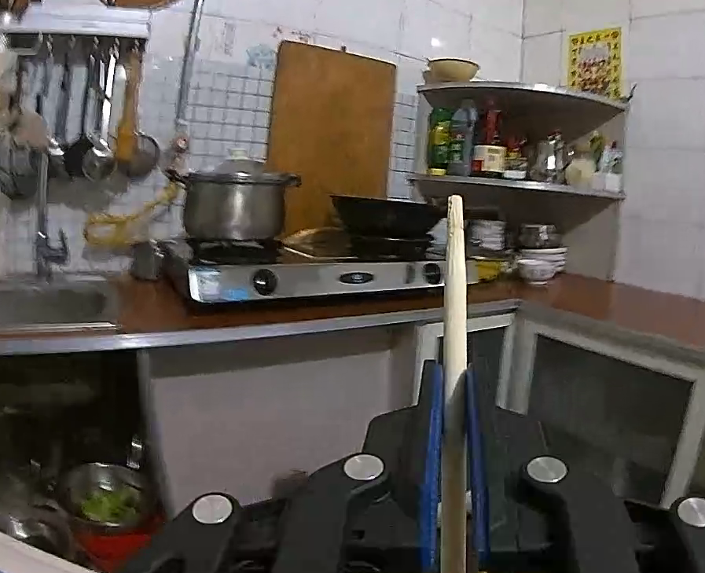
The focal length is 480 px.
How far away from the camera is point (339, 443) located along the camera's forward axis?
1108 millimetres

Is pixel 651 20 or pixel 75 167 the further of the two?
pixel 651 20

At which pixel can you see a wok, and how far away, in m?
(387,215), 1.218 m

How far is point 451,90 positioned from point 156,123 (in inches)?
37.95

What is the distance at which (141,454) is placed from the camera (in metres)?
1.084

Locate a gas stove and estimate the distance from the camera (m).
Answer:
[312,277], 0.997 m

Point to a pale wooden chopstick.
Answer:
(454, 290)

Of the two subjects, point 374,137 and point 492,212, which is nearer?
point 374,137

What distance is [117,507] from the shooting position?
36.47 inches

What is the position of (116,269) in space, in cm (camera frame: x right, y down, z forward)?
(-66.5, -3.8, 124.5)

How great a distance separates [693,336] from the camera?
0.865m

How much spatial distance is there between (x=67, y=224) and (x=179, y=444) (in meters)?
0.664

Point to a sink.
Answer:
(8, 305)

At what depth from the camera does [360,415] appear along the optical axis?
1123 mm

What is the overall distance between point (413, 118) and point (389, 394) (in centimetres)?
99.7

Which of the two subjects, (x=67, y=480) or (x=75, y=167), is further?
(x=75, y=167)

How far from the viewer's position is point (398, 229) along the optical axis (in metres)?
1.238

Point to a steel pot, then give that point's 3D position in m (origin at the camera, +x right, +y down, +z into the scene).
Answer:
(237, 203), at (-0.249, -0.172, 1.008)

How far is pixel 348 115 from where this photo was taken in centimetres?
149.6

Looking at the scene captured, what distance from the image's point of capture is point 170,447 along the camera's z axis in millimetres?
876

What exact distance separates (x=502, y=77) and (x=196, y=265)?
1529 millimetres

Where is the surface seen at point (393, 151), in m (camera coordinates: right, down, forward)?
(0.134, -0.466, 1.633)

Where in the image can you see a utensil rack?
(59, 30)
